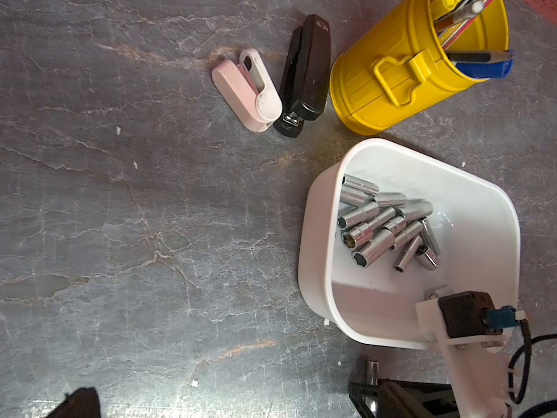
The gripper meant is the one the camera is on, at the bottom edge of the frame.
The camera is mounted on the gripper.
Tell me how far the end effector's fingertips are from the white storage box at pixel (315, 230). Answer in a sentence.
The Euclidean distance from the gripper fingertips to the white storage box at pixel (315, 230) is 18.4 centimetres.

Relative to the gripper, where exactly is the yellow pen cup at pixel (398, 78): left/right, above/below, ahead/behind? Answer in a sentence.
To bring the fingertips to the yellow pen cup at pixel (398, 78), the gripper must move 14.1 centimetres to the right, 9.0 centimetres up and 21.8 centimetres forward.

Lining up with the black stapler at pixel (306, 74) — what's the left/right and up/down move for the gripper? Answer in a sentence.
Pointing the fingers straight at the black stapler at pixel (306, 74) calls for a shift of 6.3 centimetres to the right and 9.3 centimetres up.

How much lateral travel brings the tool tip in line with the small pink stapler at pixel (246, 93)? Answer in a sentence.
The off-center distance of the small pink stapler at pixel (246, 93) from the gripper centerline is 0.9 centimetres to the right.

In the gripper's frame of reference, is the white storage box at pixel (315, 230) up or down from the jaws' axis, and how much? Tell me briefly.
It's 2.3 centimetres down.

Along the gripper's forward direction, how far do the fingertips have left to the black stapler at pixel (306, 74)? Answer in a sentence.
The axial distance from the jaws to the black stapler at pixel (306, 74) is 22.8 centimetres.

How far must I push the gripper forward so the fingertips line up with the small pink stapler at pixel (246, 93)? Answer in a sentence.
Ignoring sideways offset, the small pink stapler at pixel (246, 93) is ahead of the fingertips along the approach axis by 22.1 centimetres.

